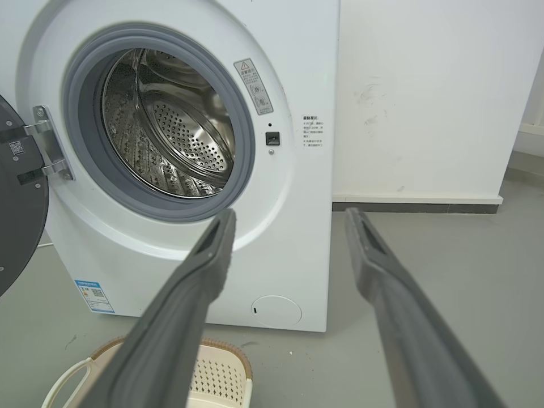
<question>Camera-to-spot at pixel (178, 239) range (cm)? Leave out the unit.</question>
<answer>59.6</answer>
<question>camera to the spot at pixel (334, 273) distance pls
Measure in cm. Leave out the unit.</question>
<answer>85.9</answer>
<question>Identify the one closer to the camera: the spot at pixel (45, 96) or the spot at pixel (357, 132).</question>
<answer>spot at pixel (45, 96)</answer>
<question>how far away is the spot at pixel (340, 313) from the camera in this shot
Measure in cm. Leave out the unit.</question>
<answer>73.5</answer>
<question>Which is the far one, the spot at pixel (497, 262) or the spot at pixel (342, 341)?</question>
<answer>spot at pixel (497, 262)</answer>
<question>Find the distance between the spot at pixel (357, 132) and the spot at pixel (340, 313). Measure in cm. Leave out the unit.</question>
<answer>61.9</answer>
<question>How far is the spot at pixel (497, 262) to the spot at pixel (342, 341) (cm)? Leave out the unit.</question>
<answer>58.9</answer>
